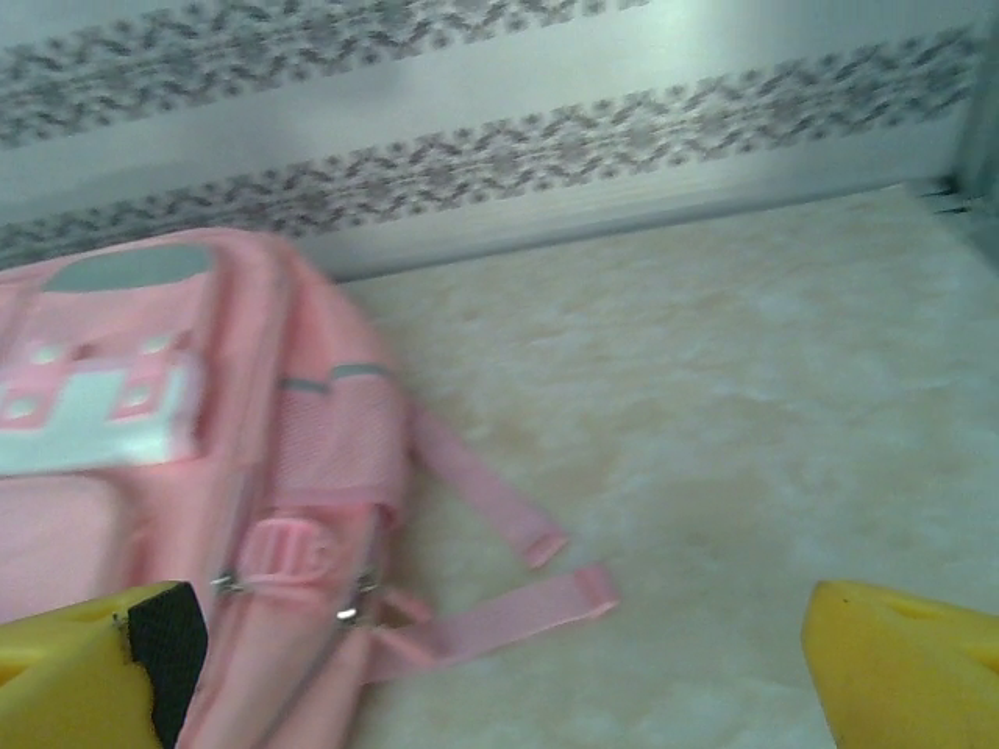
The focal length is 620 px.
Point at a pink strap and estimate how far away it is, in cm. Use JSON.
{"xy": [536, 537], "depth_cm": 33.6}
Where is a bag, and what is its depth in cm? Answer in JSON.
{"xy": [213, 429], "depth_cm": 30.0}
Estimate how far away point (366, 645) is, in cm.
27.8
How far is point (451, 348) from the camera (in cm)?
47.3
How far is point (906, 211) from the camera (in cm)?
48.5
